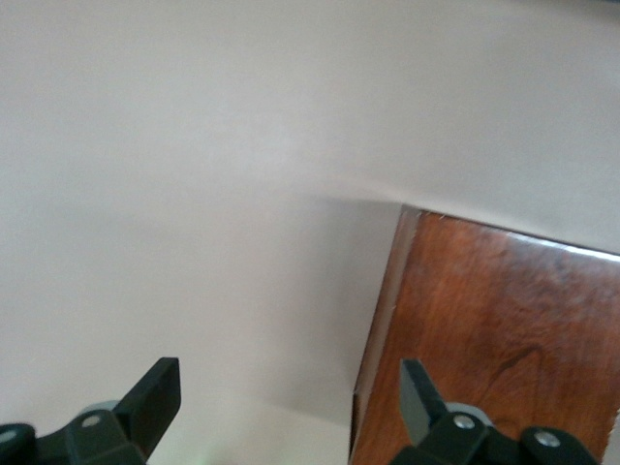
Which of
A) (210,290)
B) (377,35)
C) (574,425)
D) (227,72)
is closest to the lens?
(574,425)

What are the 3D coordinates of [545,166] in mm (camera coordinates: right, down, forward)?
(358, -108, 572)

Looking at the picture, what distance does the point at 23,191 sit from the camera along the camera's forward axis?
0.71 m

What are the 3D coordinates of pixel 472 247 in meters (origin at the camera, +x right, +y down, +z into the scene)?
(0.170, 0.012, 0.399)

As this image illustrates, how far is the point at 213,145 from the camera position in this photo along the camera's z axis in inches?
25.44

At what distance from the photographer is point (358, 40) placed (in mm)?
593

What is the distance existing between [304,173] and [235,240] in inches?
6.60

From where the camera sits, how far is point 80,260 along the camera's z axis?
2.321ft

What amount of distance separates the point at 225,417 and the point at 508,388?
1.658 ft

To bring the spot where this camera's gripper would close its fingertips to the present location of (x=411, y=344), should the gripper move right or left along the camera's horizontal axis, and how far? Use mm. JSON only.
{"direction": "right", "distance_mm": 120}

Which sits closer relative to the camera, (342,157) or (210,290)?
(342,157)

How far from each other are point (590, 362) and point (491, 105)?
382mm

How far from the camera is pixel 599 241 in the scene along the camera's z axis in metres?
0.57

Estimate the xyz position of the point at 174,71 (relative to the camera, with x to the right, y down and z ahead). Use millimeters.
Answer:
(-238, -285, 642)

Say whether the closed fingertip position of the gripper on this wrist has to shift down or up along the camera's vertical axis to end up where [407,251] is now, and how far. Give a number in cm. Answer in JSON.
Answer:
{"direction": "up", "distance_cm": 4.6}

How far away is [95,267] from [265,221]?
346 mm

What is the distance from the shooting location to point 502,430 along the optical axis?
1.359ft

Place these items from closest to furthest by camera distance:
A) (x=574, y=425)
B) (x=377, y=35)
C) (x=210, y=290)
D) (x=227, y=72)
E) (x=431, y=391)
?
(x=431, y=391) → (x=574, y=425) → (x=377, y=35) → (x=227, y=72) → (x=210, y=290)

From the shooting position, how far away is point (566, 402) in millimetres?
402

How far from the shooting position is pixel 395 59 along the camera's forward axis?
588mm

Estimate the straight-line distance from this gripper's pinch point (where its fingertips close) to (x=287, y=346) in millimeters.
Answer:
519

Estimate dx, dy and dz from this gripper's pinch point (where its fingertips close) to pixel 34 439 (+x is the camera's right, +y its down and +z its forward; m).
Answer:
(-0.068, -0.005, -0.059)

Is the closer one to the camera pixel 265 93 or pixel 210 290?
pixel 265 93

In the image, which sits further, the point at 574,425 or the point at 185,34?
the point at 185,34

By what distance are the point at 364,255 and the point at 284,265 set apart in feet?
0.46

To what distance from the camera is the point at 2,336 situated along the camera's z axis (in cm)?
75.1

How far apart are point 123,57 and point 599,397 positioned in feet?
2.76
